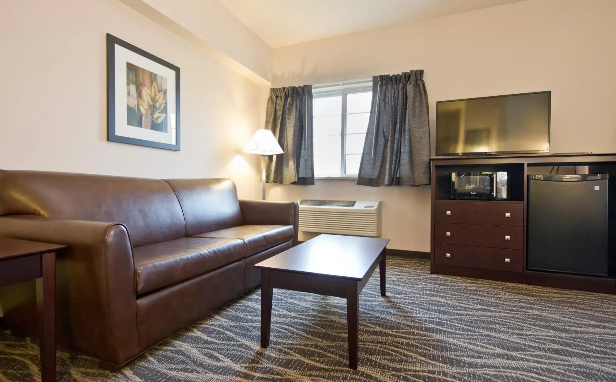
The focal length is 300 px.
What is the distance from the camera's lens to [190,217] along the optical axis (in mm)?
2266

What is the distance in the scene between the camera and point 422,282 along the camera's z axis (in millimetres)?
2422

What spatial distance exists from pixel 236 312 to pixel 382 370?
95 centimetres

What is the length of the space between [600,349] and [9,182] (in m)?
2.99

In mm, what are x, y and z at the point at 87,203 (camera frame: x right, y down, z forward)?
(-1223, 70, 1641)

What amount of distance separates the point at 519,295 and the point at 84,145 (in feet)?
10.4

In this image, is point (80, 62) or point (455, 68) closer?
point (80, 62)

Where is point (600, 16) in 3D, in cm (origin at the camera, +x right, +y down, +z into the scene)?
(259, -155, 262)

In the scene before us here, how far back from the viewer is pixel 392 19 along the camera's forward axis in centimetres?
319

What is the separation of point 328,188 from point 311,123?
0.82 m

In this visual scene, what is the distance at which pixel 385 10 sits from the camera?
3010 mm

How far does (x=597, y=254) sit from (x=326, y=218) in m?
2.28

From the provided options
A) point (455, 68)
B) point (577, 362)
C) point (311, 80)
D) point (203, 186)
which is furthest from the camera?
point (311, 80)

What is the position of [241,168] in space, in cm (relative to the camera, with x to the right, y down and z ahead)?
(-80, -27, 358)

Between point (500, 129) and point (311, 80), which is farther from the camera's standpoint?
point (311, 80)

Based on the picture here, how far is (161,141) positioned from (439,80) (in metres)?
2.79

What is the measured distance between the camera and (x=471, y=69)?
3014mm

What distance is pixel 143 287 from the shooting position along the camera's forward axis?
127cm

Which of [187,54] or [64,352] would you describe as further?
[187,54]

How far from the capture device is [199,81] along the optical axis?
9.45 feet

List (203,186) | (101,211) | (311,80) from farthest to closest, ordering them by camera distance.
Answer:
(311,80)
(203,186)
(101,211)

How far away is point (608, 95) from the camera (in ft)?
8.55

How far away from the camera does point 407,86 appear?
3.12m
